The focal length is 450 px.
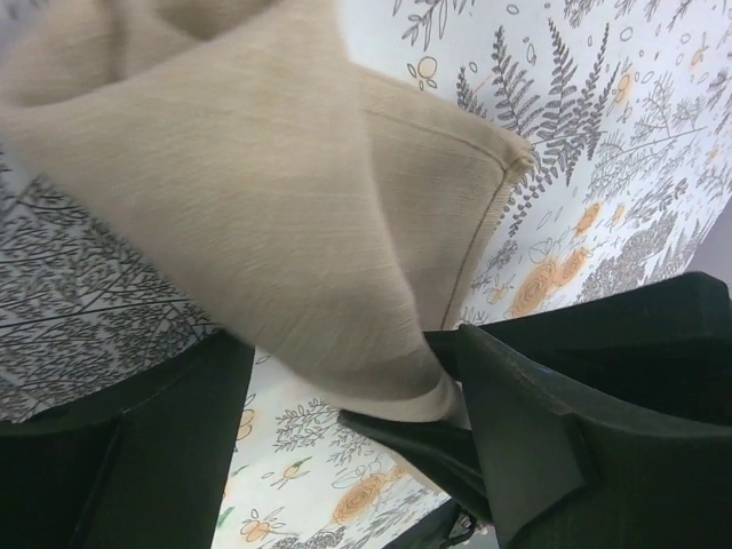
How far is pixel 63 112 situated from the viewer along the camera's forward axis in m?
0.082

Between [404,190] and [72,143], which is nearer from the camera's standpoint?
[72,143]

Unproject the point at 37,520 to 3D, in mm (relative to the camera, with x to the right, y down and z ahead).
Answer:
(-40, 31, 56)

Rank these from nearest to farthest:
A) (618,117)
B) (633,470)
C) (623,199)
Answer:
(633,470), (618,117), (623,199)

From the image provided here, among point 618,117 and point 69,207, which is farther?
point 618,117

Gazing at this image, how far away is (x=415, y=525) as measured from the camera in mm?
389

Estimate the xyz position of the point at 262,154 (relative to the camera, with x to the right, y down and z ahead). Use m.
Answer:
(-0.021, -0.028, 0.100)

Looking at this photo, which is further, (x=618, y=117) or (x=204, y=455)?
(x=618, y=117)

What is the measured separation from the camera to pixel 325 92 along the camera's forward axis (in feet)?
0.359

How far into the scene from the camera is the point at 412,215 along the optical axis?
171 mm

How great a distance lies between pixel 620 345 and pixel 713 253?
21.09 inches

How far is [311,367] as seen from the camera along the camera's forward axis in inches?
5.17

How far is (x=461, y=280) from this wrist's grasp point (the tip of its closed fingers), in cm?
8.3

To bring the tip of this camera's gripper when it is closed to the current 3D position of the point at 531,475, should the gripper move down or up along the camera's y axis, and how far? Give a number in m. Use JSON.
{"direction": "down", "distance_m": 0.021}

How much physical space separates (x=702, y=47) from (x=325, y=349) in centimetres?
28.6

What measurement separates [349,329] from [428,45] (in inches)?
3.55

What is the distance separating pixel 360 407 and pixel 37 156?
0.115 m

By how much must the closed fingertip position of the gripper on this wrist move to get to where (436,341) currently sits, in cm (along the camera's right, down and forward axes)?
(3.1, 0.5, 1.8)

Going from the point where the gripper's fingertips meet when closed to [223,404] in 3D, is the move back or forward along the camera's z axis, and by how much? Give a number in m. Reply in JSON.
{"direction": "back", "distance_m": 0.028}

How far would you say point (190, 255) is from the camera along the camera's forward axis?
0.334 ft

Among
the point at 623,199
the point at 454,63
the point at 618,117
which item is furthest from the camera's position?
the point at 623,199

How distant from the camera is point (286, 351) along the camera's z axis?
0.125 metres

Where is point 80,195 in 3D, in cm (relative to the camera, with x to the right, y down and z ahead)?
(-5.7, -1.7, 9.2)

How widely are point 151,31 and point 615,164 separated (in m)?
0.261

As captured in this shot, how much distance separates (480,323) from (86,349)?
0.202 m

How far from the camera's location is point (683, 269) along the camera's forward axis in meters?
0.526

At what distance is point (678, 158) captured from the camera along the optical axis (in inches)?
12.77
